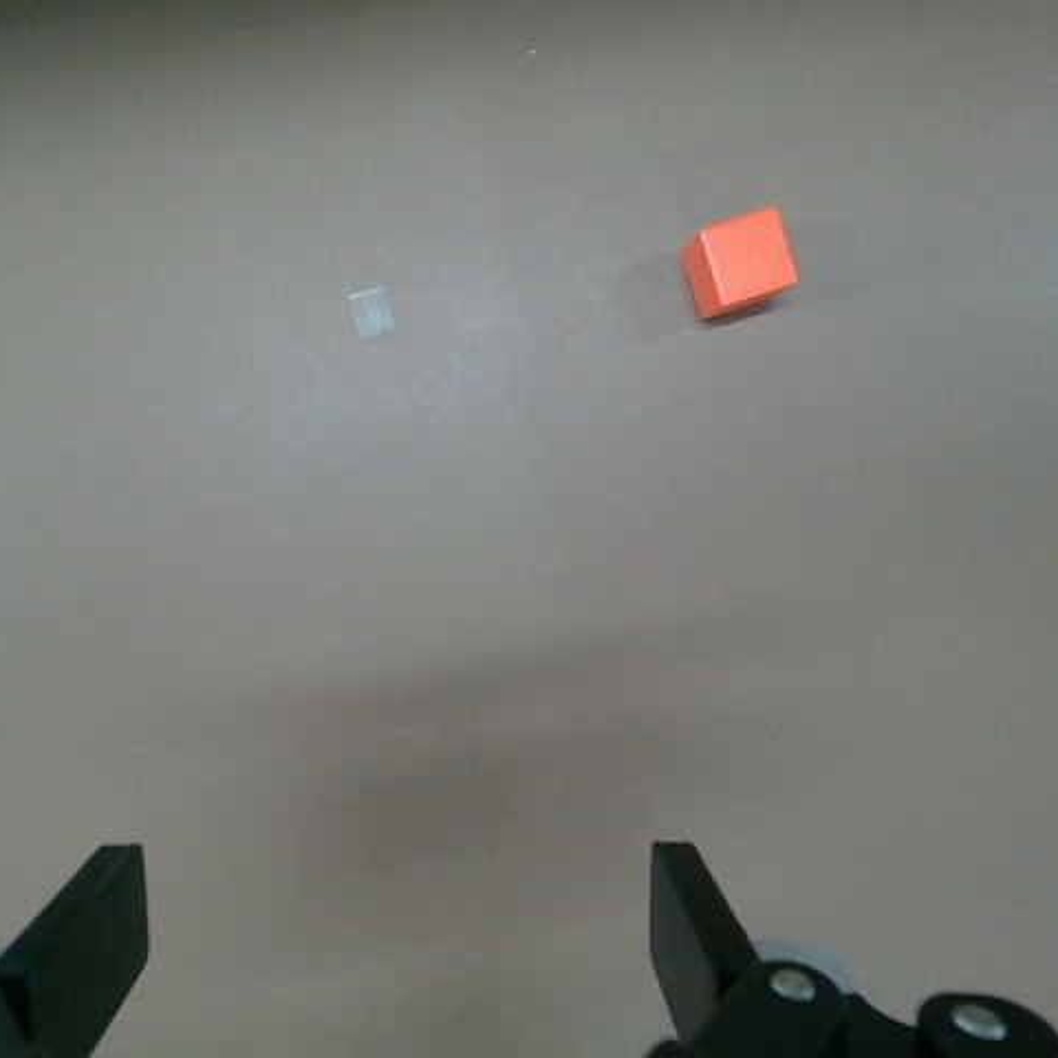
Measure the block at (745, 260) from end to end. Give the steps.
Real size ≈ 6.3 cm
Edge pixels: (687, 280), (788, 247)
Size in pixels = √((788 - 687)² + (280 - 247)²) = 106 px
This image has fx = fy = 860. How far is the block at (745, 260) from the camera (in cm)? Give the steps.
Depth = focal length · real size / size in pixels = 860 · 6.3 / 106 = 51.1 cm
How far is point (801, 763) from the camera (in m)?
0.591
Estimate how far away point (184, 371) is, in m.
0.576
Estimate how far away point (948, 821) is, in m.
0.592
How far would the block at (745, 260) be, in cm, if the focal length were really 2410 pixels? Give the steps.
Depth = focal length · real size / size in pixels = 2410 · 6.3 / 106 = 143.2 cm
